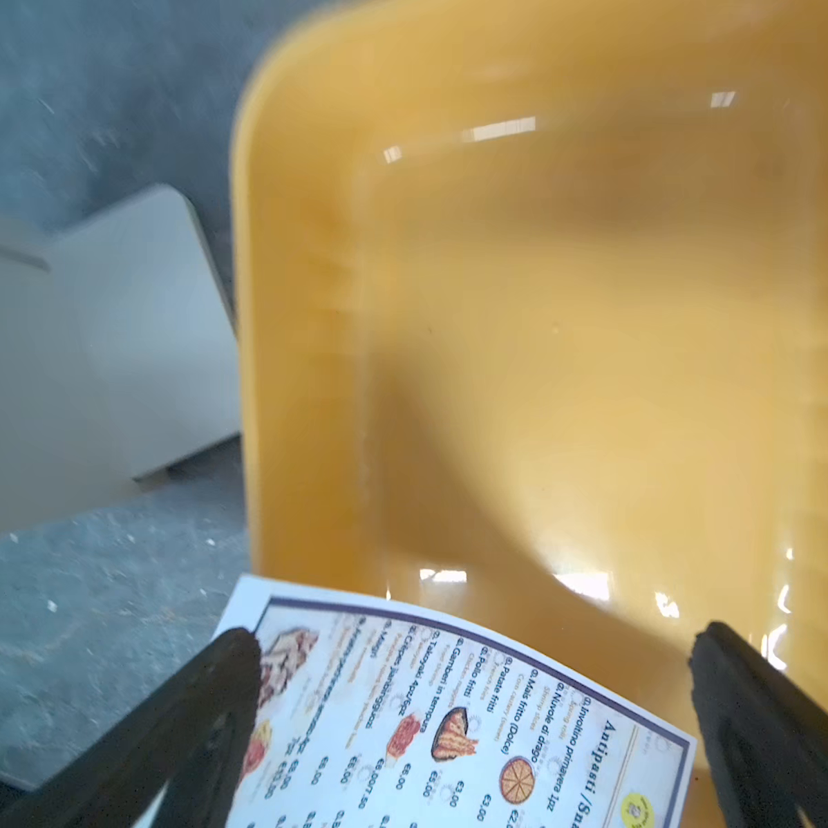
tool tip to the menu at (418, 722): 100 mm
